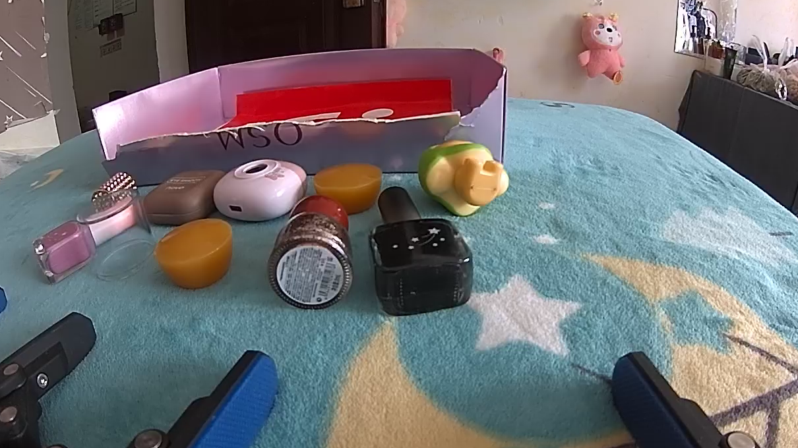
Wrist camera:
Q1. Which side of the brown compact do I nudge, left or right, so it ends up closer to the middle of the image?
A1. left

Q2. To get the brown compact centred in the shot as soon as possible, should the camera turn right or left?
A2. left

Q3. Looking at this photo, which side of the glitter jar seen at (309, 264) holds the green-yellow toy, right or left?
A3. right

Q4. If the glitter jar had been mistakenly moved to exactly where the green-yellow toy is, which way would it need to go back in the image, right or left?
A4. left

